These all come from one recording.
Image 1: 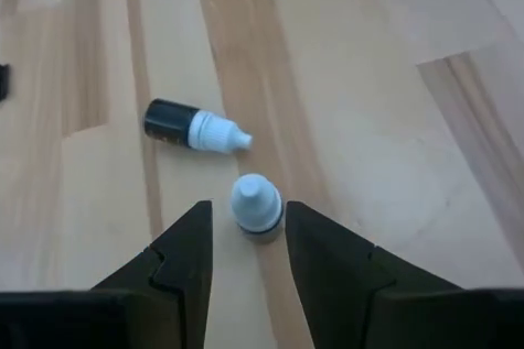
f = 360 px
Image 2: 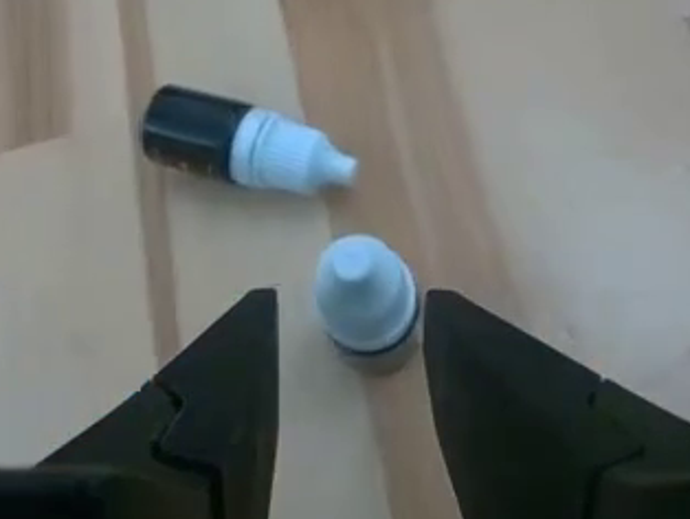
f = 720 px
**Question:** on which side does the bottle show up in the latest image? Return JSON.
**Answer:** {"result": "left"}

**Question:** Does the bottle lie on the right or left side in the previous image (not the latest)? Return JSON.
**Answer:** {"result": "left"}

